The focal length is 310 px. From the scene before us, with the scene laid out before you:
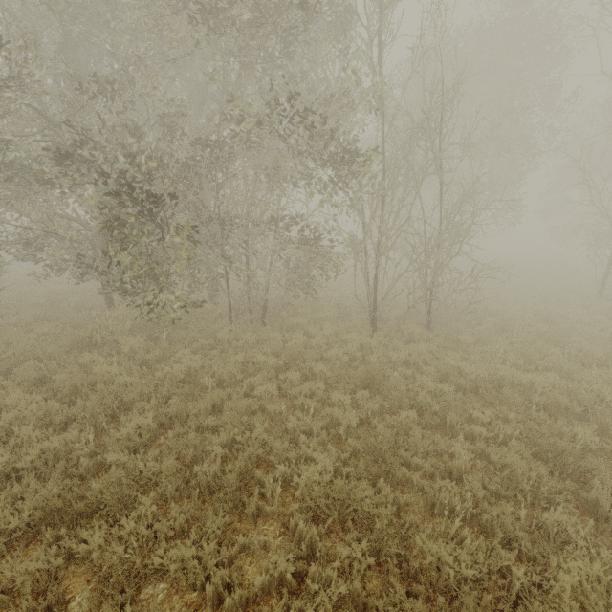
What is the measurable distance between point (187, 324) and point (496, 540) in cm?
974

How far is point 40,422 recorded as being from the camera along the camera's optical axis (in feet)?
17.7

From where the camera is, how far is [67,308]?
12.5 metres

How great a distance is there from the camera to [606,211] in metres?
13.7

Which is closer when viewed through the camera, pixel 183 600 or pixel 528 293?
pixel 183 600

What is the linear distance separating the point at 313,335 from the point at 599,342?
8.34 m

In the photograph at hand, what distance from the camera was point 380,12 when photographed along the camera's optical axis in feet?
23.7

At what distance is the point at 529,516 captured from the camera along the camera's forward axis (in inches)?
151

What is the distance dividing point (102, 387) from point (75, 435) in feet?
3.46

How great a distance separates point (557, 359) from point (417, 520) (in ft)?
22.4

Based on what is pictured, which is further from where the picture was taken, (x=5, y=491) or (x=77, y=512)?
(x=5, y=491)

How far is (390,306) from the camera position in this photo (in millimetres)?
13117

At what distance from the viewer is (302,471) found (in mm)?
4441

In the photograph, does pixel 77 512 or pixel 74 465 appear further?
pixel 74 465

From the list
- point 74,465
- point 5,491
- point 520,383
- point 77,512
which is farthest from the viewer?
point 520,383

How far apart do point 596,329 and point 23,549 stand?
1513 centimetres

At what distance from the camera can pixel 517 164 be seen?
1803 centimetres

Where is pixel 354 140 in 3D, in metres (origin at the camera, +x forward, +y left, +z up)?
(8.05, -1.27, 4.37)

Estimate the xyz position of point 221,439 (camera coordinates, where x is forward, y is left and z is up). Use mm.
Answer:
(5109, 1413, -2227)

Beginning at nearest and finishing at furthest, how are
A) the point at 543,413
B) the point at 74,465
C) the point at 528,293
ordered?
the point at 74,465 < the point at 543,413 < the point at 528,293

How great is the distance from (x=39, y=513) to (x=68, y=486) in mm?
945

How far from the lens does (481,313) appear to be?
1182 centimetres

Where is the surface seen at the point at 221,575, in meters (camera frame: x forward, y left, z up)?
(3.22, 0.89, -2.83)
